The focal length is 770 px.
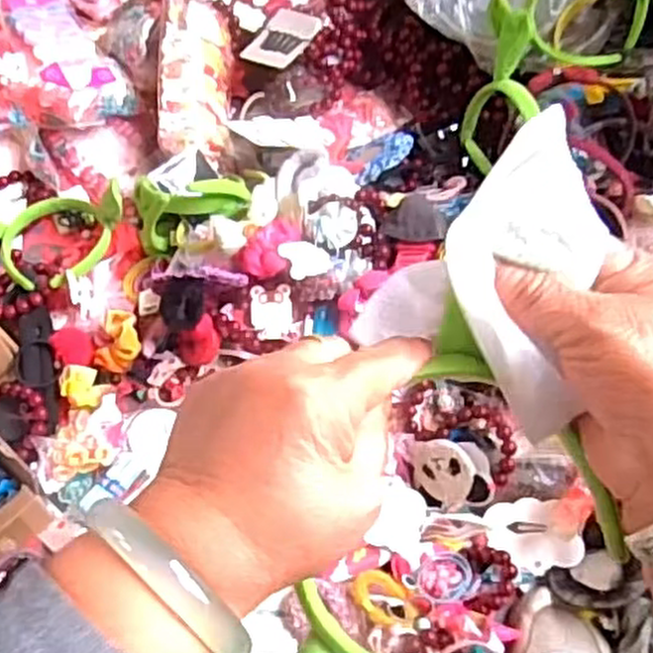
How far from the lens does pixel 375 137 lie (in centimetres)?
95.4

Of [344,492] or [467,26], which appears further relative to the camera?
[467,26]

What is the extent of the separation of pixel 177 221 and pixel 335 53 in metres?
0.300

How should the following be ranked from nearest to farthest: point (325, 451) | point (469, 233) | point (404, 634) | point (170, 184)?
point (325, 451) → point (469, 233) → point (404, 634) → point (170, 184)

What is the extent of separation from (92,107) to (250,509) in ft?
2.393

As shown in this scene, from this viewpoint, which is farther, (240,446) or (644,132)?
(644,132)

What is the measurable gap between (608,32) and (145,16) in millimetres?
539

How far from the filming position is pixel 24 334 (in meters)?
0.780

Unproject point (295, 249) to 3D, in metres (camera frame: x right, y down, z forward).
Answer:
(-0.034, -0.077, 0.776)

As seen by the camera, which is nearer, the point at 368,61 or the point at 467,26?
the point at 467,26

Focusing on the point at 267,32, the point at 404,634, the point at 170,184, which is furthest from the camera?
the point at 267,32

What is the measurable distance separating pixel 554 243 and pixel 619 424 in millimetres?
70

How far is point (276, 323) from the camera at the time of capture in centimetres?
78.8

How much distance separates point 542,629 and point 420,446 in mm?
192

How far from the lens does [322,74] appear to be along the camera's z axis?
93.7cm

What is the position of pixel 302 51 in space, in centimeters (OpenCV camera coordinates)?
(-3.1, -31.8, 90.2)

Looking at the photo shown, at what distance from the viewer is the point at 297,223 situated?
0.813 m

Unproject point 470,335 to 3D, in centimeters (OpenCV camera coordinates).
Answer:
(5.4, 0.4, 31.2)

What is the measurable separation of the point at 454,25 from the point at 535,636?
0.635 meters

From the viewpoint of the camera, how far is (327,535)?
25.8cm

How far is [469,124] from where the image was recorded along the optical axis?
91.1cm

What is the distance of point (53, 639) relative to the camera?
0.228 m

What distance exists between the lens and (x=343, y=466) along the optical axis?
263 millimetres
